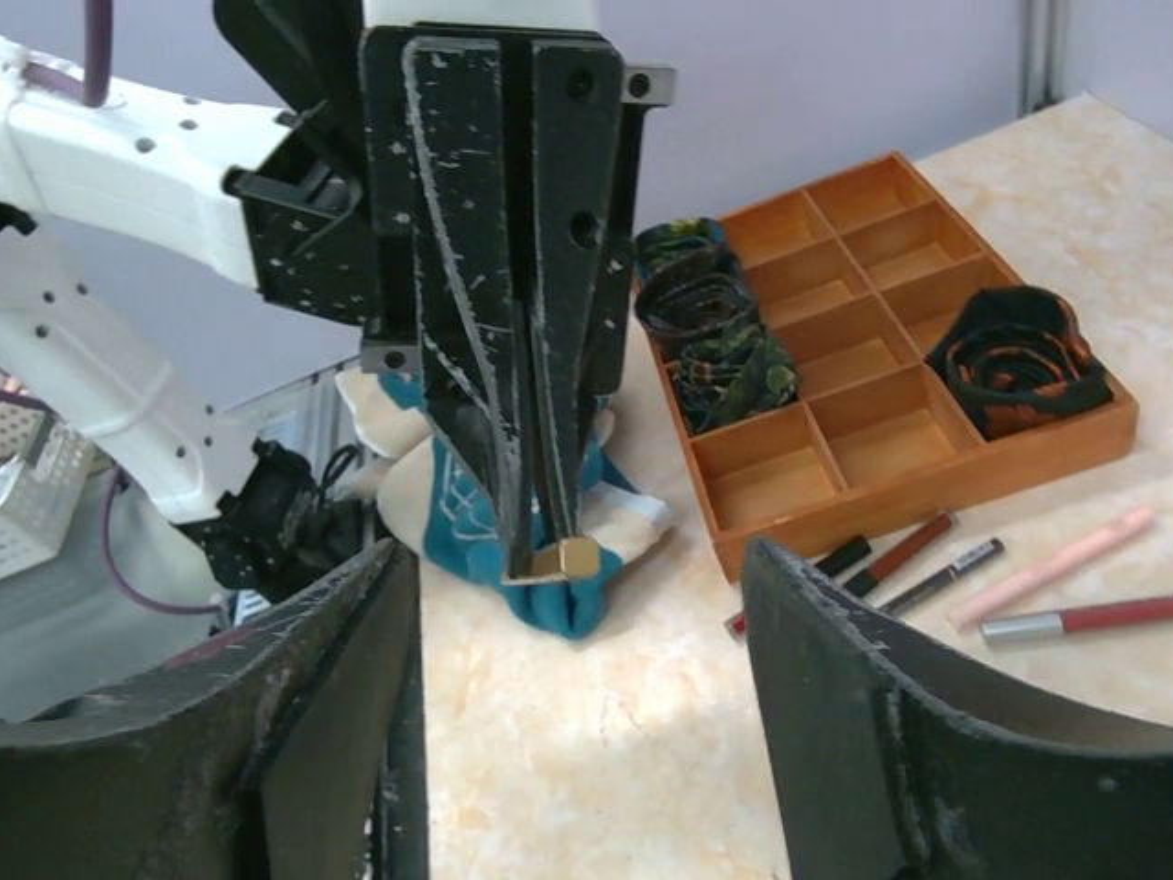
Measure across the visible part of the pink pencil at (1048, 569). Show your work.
Real size ≈ 13.5 cm
Edges: (949, 623), (1153, 513)
Size in the image = sqrt((1153 - 949)^2 + (623 - 513)^2) = 232 px
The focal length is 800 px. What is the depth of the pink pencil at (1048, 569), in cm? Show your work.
Distance from the camera = focal length * real size / size in the image = 800 * 13.5 / 232 = 46.6 cm
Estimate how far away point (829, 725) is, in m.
0.097
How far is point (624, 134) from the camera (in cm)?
21.3
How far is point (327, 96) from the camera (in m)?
0.266
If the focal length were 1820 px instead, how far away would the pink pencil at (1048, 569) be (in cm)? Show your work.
Distance from the camera = focal length * real size / size in the image = 1820 * 13.5 / 232 = 105.9 cm
